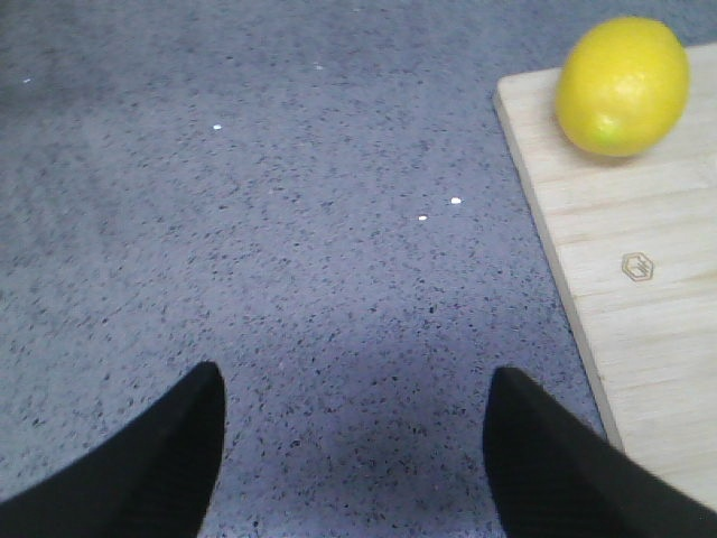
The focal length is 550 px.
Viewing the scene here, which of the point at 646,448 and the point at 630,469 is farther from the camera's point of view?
the point at 646,448

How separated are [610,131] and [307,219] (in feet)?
0.570

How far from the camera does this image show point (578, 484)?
76 millimetres

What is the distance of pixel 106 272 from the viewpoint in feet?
1.065

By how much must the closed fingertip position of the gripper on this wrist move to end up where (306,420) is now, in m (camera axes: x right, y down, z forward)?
(-0.027, 0.058, 0.174)

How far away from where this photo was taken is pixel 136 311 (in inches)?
12.40

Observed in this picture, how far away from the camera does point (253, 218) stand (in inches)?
13.28

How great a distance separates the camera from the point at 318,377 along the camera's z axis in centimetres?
29.9

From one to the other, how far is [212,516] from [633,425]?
211mm

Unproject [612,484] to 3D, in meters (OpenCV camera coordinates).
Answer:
(0.034, 0.032, 0.075)

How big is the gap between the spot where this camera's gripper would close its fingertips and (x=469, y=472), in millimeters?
191

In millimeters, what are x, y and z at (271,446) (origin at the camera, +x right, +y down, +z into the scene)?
(-45, 103, 285)

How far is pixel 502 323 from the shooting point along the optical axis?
0.310 m

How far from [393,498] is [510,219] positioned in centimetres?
17.0

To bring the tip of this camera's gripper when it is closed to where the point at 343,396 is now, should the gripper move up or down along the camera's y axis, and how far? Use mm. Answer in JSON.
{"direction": "down", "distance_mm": 47}

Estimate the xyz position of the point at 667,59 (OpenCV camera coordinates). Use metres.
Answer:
(0.154, -0.093, 0.279)

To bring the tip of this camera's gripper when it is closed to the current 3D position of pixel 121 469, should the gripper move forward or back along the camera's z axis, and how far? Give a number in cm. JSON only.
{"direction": "back", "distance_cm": 4.2}

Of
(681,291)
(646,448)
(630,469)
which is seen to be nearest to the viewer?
(630,469)

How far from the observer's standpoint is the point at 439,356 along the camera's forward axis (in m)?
0.303

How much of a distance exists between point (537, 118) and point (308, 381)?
0.685 feet

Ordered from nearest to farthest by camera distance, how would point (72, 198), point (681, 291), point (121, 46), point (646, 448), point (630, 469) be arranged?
point (630, 469), point (646, 448), point (681, 291), point (72, 198), point (121, 46)

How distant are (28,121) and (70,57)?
5.6 centimetres

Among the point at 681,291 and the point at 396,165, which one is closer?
the point at 681,291

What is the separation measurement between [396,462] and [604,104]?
0.211m

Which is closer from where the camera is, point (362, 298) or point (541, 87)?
point (362, 298)

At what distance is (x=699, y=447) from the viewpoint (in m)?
0.268

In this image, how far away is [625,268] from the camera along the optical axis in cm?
30.4
